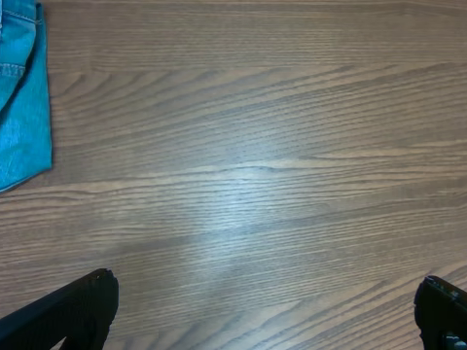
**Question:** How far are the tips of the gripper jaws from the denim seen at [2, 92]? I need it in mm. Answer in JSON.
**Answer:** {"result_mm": 336}

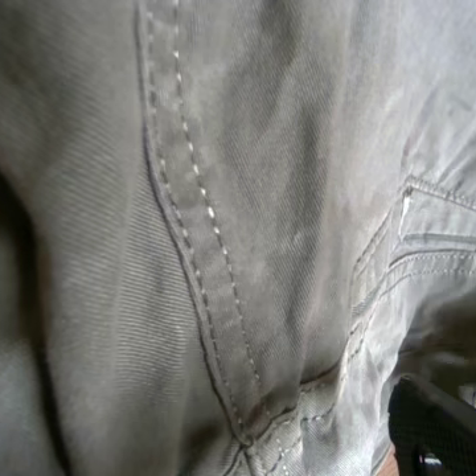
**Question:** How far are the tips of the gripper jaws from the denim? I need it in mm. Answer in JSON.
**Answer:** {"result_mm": 46}

